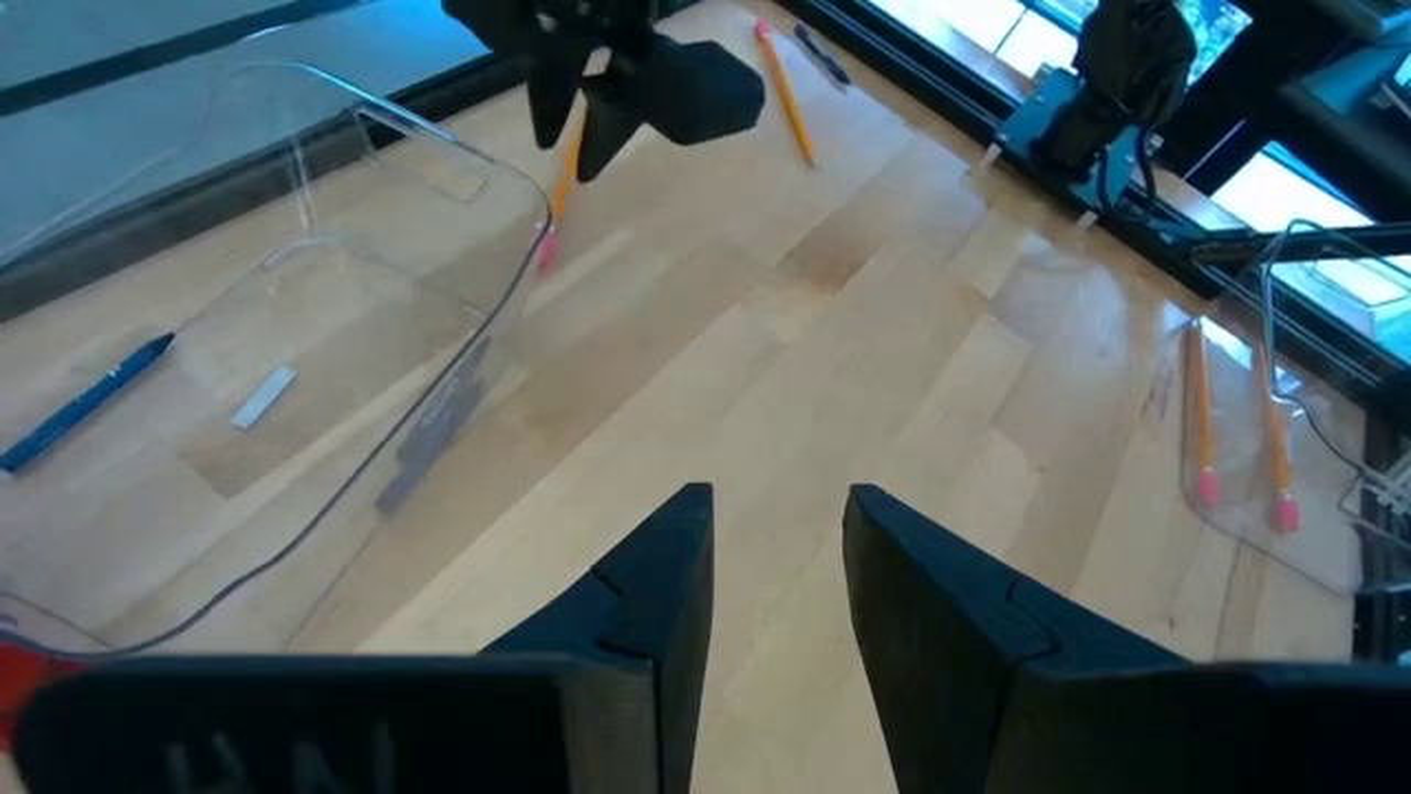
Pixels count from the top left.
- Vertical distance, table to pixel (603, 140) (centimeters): 10
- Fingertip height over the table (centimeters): 26
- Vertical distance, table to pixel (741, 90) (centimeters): 17
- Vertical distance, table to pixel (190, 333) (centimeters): 0
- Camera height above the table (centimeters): 35
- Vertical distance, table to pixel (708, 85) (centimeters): 18
